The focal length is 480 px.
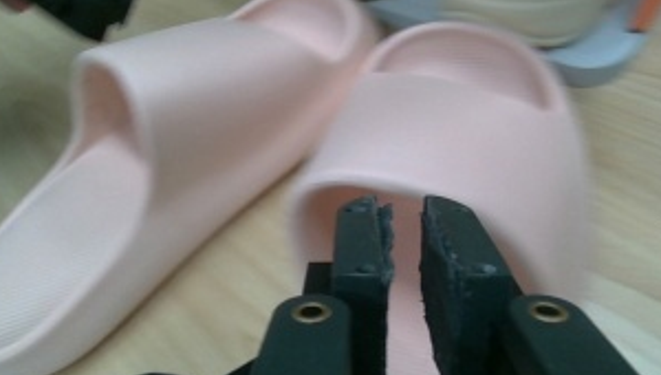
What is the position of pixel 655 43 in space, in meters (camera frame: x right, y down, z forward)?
(0.161, -0.072, 0.229)

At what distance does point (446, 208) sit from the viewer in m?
0.099

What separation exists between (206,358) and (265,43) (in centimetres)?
14.3

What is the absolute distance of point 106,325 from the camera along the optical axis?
0.727ft

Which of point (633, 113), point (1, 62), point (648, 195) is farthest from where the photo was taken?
point (1, 62)

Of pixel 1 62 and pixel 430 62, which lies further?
pixel 1 62

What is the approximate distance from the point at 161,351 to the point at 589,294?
18.4cm

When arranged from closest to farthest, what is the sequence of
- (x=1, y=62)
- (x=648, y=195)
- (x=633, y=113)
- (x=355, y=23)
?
(x=648, y=195) < (x=633, y=113) < (x=355, y=23) < (x=1, y=62)

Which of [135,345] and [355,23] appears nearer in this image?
[135,345]

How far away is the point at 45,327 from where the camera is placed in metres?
0.208

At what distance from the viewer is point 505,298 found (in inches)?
2.89

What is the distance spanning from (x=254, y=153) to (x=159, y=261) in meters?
0.066

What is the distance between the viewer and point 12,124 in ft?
1.150

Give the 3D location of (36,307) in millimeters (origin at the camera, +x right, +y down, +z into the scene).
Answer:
(-136, 56, 228)

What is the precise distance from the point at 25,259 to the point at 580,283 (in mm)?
255

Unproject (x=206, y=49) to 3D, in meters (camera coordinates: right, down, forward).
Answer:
(-0.052, -0.058, 0.209)

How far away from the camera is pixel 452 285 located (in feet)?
0.250

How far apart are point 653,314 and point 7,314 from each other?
0.276 metres

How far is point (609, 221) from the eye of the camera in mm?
188

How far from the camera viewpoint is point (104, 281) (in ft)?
0.678

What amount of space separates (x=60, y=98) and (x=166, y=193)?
197mm

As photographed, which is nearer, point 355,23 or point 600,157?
point 600,157

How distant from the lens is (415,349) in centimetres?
18.5
